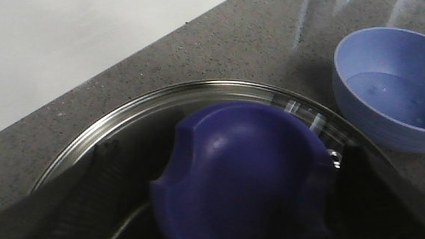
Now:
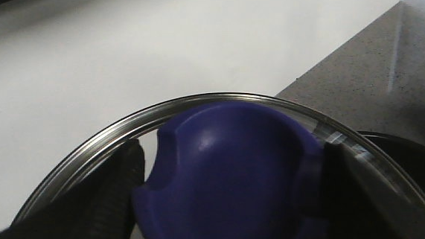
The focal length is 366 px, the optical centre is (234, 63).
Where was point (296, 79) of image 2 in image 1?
[185, 23]
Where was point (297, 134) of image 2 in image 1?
moved
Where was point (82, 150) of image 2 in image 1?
moved
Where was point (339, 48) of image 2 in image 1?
out of view
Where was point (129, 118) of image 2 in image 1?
moved
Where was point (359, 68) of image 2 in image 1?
[261, 17]
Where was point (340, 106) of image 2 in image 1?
[232, 58]
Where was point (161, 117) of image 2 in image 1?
moved
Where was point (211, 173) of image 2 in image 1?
moved
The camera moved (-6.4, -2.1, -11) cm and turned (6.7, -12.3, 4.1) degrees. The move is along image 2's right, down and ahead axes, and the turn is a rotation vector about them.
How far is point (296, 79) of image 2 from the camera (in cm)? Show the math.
Match in image 1: (185, 23)
Lens distortion: small
Corrected for the turn = (185, 23) rotated by (-6.7, 12.3, -4.1) degrees = (263, 67)
Disparity in x = 263 - 296 = -33 px
Pixels from centre = 263 - 234 = 29 px
Depth = (focal length × move right - pixels from centre × move ahead) / disparity = (366 × (-6.4) - 29 × (-11)) / (-33) = (-2342.4 - (-319)) / (-33) = -2023.4 / (-33) = 61.3 cm
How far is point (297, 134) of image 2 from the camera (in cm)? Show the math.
Match in image 1: it moved, so can't triangulate
Depth ≈ 12.8 cm
